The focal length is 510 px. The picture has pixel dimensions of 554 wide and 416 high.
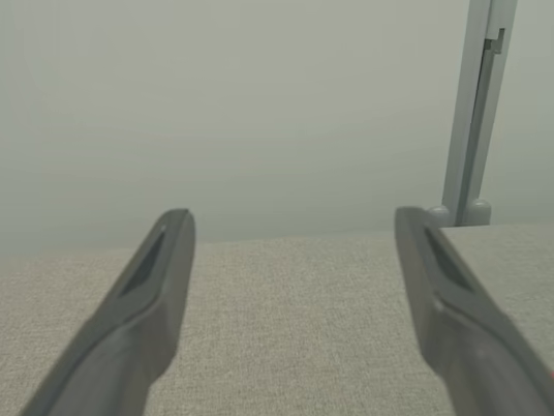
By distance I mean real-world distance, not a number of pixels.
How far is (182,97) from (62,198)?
0.222m

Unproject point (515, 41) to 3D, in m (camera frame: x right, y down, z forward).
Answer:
(0.337, -0.235, 0.679)

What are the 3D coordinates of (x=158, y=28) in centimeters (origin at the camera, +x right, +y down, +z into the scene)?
(-14.7, -22.5, 62.7)

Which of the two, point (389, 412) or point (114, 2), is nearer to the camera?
point (389, 412)

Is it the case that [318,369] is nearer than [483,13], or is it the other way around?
[318,369]

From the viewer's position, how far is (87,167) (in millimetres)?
698

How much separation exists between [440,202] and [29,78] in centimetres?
60.3

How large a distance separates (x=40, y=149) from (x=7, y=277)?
1.013ft

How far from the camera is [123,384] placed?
0.070 meters

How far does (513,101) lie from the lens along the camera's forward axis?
0.719 m

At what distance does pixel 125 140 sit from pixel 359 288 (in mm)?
438

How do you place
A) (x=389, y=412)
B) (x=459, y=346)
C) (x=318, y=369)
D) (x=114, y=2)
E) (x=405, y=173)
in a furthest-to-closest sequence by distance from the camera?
(x=405, y=173) > (x=114, y=2) > (x=318, y=369) > (x=389, y=412) > (x=459, y=346)

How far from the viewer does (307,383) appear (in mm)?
292

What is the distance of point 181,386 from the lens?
296mm

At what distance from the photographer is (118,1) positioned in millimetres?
610

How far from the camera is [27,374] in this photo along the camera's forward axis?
0.312m

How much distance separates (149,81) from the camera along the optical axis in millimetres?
655

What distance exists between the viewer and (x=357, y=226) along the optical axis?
2.552ft

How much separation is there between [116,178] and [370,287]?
456 millimetres

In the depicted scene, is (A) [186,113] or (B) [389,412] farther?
(A) [186,113]

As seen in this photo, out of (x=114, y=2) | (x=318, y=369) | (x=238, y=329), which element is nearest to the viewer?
(x=318, y=369)

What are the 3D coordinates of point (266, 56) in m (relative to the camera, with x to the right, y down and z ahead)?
(-0.013, -0.199, 0.654)

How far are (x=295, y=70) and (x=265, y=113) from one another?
0.231ft
